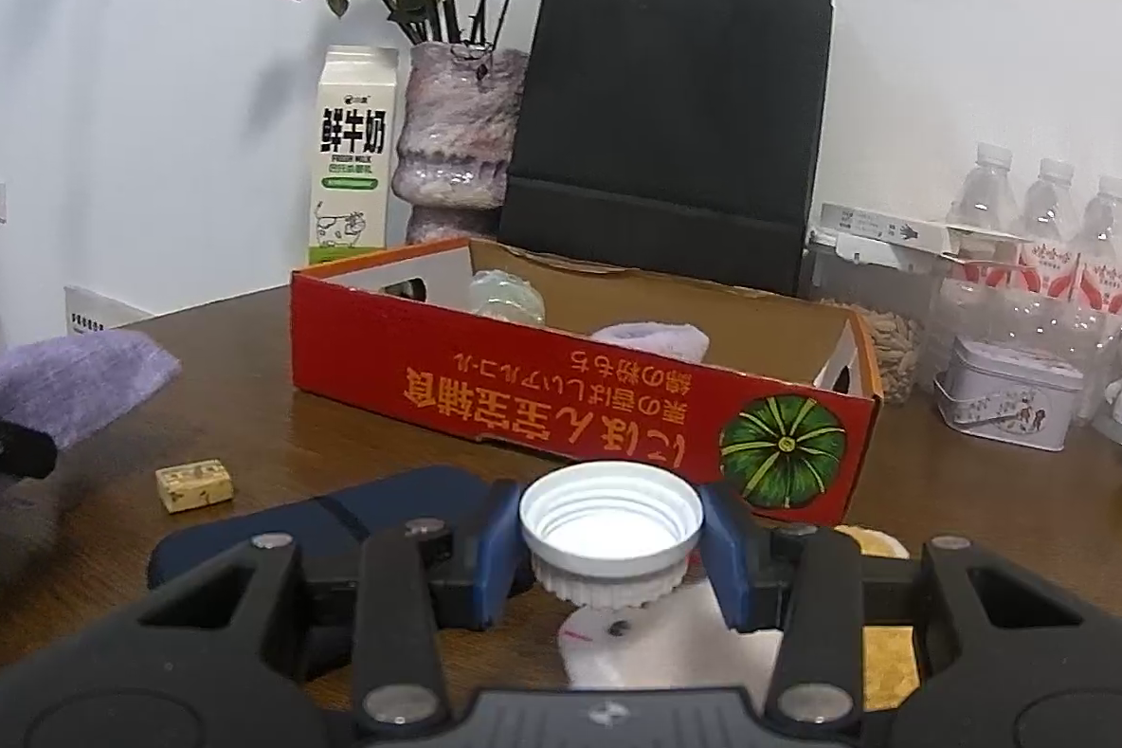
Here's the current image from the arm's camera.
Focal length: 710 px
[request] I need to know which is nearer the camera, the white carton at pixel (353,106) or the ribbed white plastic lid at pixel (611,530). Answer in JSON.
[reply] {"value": "ribbed white plastic lid"}
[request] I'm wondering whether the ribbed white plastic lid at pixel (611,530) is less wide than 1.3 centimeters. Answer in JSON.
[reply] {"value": false}
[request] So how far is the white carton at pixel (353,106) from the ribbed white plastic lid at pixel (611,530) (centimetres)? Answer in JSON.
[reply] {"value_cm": 55.8}
